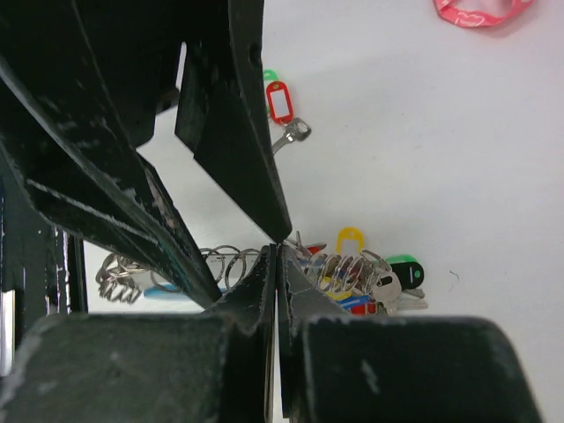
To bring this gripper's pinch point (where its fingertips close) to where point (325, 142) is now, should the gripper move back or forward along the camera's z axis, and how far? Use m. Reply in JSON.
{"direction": "forward", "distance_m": 0.184}

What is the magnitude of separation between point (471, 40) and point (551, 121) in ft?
0.388

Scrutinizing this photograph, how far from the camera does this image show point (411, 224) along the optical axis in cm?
30.0

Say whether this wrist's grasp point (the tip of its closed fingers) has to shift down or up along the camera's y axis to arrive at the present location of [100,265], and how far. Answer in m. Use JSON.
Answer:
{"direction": "down", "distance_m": 0.030}

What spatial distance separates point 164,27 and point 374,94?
0.272 metres

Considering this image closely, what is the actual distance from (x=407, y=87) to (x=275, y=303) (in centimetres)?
32.8

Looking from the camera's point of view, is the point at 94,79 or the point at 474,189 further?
the point at 474,189

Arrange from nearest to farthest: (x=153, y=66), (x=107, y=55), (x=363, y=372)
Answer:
1. (x=363, y=372)
2. (x=107, y=55)
3. (x=153, y=66)

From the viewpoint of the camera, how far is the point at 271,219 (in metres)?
0.156

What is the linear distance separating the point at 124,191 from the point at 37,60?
37mm

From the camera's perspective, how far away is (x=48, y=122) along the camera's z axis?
80 millimetres

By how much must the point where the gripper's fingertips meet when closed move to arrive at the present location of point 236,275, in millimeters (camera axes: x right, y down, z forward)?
(-36, 36, 142)

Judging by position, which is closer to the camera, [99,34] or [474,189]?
[99,34]

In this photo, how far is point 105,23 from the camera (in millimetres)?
101

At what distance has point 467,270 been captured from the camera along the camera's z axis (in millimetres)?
284

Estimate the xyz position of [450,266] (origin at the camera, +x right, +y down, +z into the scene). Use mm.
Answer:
(141, 45, 286)

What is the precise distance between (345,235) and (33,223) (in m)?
0.291

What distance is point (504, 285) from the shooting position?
0.278 m

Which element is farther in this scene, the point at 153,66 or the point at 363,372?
the point at 153,66

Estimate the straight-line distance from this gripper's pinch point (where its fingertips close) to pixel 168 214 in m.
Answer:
0.055

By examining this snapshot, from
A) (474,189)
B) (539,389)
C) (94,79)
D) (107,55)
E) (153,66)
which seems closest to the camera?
(94,79)

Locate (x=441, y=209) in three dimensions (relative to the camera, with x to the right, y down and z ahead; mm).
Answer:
(142, -3, 303)

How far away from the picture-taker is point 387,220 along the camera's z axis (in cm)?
30.2

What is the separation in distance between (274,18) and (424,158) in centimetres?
23.3

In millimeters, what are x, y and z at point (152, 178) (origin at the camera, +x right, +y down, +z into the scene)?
(-40, -10, 105)

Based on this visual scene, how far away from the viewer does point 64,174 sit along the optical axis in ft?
0.393

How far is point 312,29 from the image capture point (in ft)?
1.259
